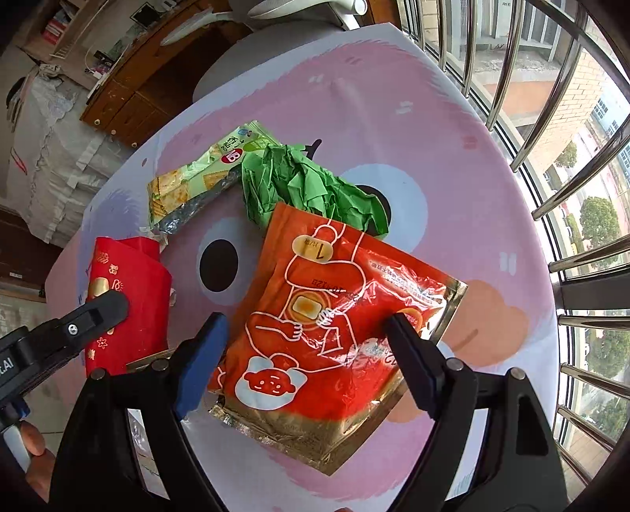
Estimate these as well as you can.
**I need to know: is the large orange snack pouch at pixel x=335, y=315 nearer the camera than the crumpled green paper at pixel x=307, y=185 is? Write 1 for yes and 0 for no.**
1

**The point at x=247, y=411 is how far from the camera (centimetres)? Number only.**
11.1

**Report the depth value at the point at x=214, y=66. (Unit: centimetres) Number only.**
64.6

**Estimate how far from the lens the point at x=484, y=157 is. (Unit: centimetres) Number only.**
13.1

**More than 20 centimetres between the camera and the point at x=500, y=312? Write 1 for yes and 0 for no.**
0

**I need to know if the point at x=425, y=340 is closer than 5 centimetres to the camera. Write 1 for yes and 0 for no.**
0

